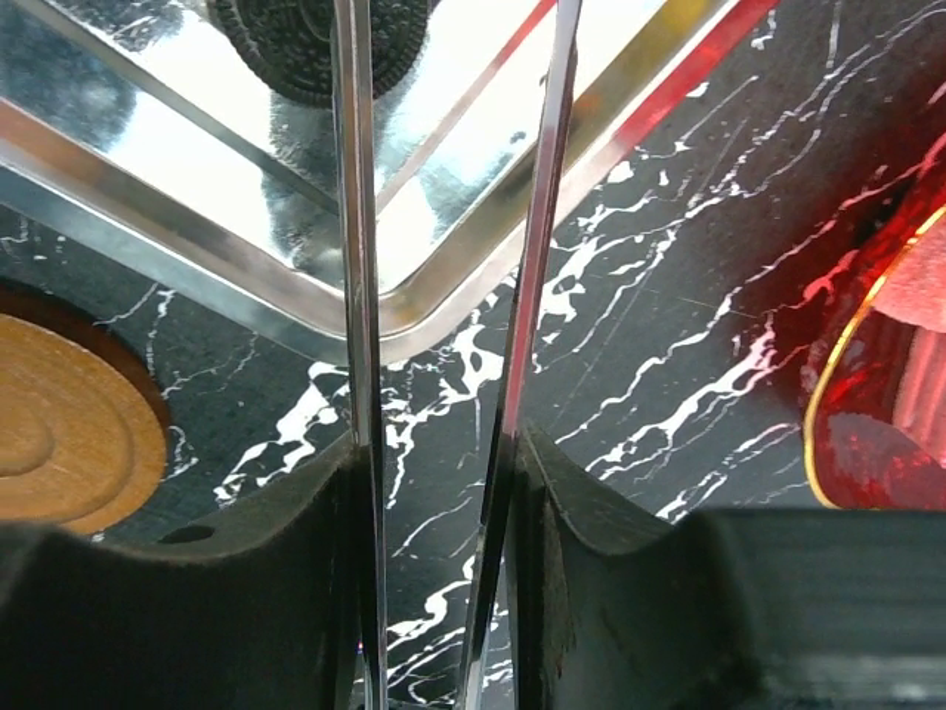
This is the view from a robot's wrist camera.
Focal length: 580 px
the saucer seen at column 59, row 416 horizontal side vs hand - Left
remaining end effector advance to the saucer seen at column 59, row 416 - 2.4 centimetres
